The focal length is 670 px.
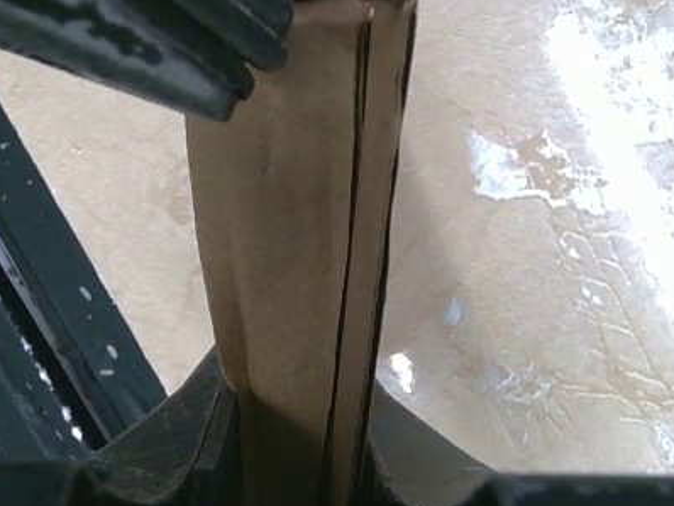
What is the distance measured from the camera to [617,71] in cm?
19.5

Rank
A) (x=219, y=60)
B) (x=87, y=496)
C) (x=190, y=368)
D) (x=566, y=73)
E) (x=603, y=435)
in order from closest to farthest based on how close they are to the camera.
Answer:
1. (x=87, y=496)
2. (x=219, y=60)
3. (x=566, y=73)
4. (x=603, y=435)
5. (x=190, y=368)

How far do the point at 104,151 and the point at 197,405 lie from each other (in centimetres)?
15.6

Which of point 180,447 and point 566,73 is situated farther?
point 566,73

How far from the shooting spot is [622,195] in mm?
202

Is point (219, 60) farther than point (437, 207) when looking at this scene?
No

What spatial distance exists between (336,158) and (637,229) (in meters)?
0.150

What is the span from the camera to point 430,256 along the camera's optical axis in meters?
0.216

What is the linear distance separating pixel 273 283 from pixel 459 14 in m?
0.138

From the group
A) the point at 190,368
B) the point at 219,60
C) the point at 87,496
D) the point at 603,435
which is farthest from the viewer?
the point at 190,368

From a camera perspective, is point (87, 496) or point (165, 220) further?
point (165, 220)

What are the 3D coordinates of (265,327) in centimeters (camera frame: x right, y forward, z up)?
(-1.0, 9.5, -1.1)

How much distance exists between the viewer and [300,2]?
0.258 feet

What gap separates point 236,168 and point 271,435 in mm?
40

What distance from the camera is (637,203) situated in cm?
20.2

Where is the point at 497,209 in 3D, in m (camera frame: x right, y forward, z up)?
(0.049, 0.209, 0.014)

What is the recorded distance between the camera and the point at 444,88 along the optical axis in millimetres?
204

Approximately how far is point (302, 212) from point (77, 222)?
172 millimetres

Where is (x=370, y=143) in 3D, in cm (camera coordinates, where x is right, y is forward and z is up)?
(0.4, 8.1, 1.3)

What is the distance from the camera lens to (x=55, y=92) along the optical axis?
227mm

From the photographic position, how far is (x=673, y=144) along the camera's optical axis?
0.197 metres

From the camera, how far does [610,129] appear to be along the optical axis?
19.9 cm

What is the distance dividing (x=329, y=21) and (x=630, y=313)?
0.547ft
